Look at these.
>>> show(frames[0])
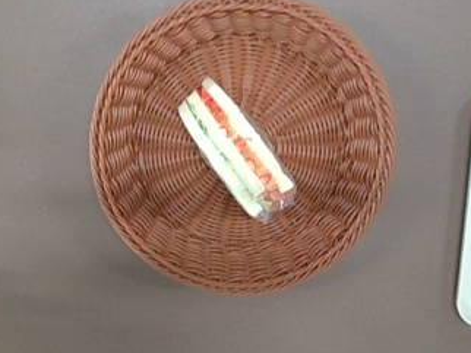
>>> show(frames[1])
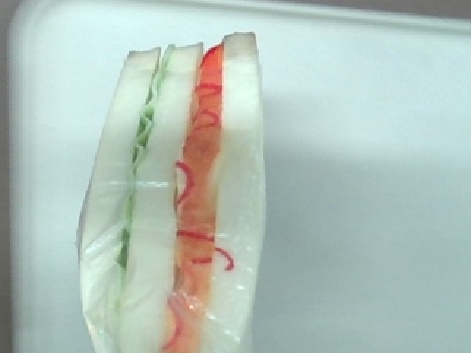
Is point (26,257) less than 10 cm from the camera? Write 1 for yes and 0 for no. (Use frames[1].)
0

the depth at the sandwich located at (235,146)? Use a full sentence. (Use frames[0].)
The depth at the sandwich located at (235,146) is 49.4 cm.

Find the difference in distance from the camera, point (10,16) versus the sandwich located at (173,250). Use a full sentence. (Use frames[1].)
Subtracting the depth of the sandwich located at (173,250) from that of point (10,16) gives 18.3 cm.

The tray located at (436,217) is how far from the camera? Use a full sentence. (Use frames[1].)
The distance between the camera and the tray located at (436,217) comes out to 35.6 cm.

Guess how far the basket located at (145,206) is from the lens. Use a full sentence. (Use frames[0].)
The basket located at (145,206) is at a depth of 58.9 cm.

